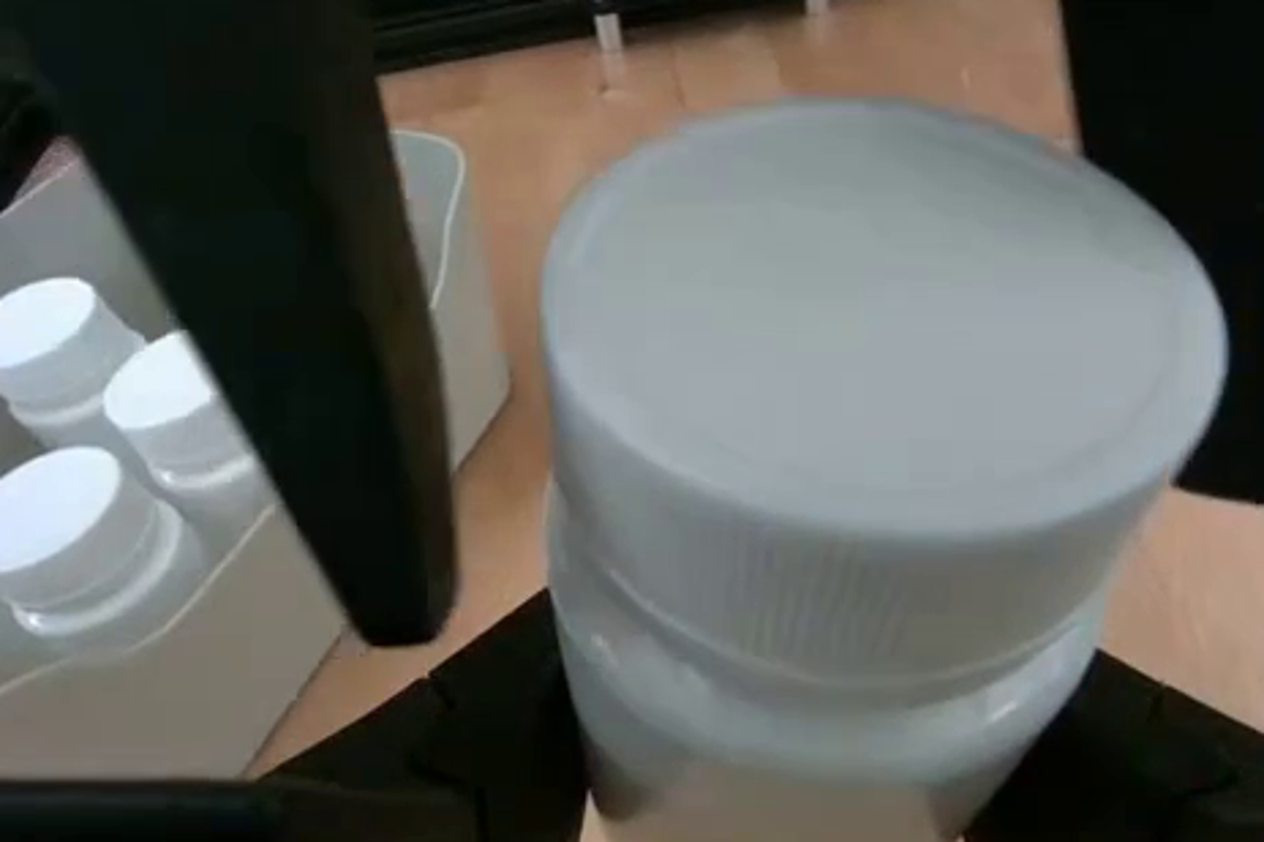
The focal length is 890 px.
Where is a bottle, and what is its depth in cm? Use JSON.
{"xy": [80, 546], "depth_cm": 18.5}
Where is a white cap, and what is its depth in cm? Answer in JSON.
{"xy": [883, 341], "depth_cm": 5.2}
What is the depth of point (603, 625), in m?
0.064
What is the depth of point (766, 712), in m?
0.060
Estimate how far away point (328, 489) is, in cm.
5.8
